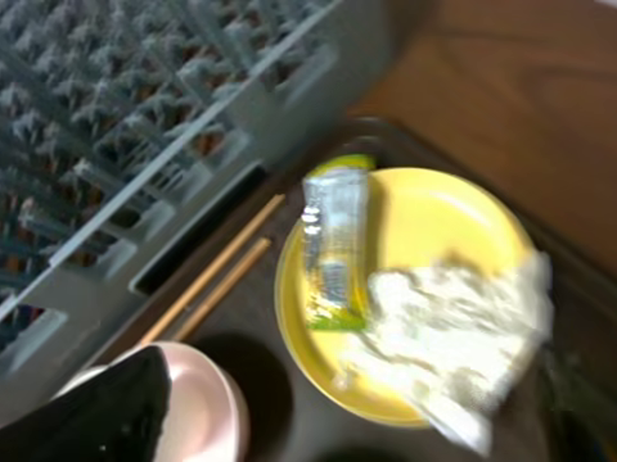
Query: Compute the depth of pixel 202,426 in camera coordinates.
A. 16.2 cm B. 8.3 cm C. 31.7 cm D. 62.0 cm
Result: C.
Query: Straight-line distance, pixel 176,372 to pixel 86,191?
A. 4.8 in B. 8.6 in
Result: B.
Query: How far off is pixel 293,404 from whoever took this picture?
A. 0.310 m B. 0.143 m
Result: A.
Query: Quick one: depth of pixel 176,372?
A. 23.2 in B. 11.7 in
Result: B.
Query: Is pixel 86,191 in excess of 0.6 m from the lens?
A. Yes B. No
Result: B.
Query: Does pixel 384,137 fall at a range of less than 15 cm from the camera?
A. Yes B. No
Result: B.
